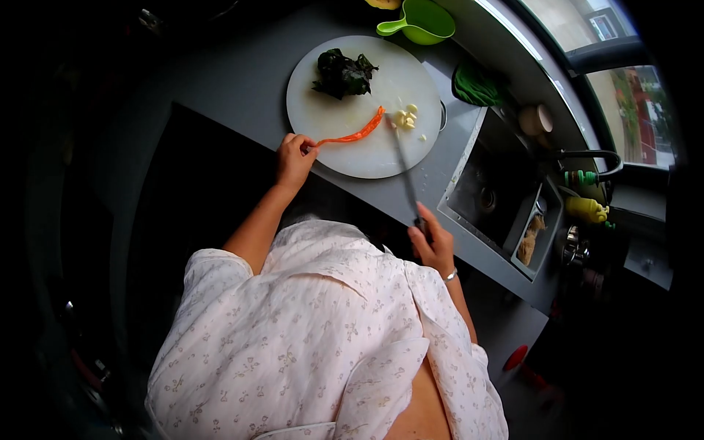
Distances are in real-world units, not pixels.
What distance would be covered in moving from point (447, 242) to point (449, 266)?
47mm

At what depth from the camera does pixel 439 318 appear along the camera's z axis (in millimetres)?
231

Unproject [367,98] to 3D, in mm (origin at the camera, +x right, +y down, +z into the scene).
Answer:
(56, -264, 457)

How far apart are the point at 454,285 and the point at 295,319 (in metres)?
0.328

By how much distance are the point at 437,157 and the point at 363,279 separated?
43.9 cm

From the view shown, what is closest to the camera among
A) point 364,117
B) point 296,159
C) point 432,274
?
point 432,274

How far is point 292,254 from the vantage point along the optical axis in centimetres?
35.7

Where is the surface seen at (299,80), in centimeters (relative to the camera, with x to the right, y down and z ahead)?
(-9.6, -31.0, 44.3)

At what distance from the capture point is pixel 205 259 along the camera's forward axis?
0.870 feet

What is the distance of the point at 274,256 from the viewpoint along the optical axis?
1.246 feet

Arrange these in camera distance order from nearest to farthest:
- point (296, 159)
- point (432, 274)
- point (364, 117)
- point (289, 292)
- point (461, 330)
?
1. point (289, 292)
2. point (461, 330)
3. point (432, 274)
4. point (296, 159)
5. point (364, 117)

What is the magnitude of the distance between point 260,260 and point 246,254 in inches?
1.51

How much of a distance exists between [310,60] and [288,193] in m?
0.332

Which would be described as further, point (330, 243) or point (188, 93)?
point (188, 93)

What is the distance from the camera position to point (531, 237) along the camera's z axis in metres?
0.689

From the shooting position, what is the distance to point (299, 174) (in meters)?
0.410

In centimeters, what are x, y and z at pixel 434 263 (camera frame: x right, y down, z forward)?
(16.0, 8.1, 36.5)

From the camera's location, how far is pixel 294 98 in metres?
0.451

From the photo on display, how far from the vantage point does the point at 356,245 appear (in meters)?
0.353

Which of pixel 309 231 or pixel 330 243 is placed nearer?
pixel 330 243

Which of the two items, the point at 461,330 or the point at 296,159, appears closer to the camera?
the point at 461,330

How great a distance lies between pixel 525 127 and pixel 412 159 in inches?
18.91

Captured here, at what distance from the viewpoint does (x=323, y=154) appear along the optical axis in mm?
475
